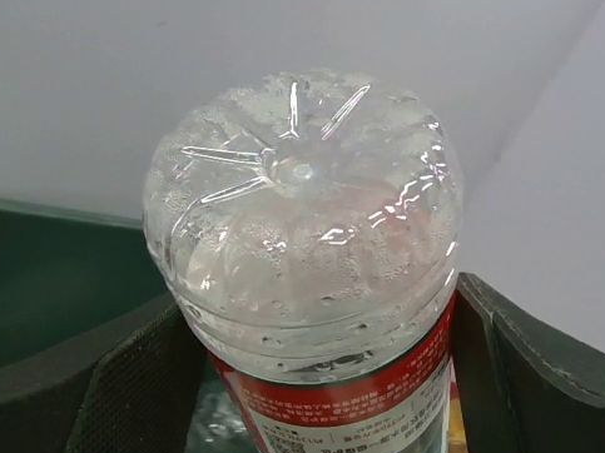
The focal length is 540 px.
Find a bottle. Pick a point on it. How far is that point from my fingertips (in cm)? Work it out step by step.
Where the fingertips would meet: at (329, 284), depth ≈ 14.9 cm
Bottle: at (305, 184), depth ≈ 9.9 cm
Ahead = object depth − fingertip depth = 9.9 − 14.9 = -5.0 cm
Right of the fingertips ≈ -0.2 cm
Down from the fingertips ≈ -2.4 cm
Straight-line distance = √(ahead² + right² + down²) = √((-5.0)² + (-0.2)² + (-2.4)²) = 5.5 cm
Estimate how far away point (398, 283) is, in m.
0.095
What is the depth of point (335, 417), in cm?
11.2
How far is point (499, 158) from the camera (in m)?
0.846
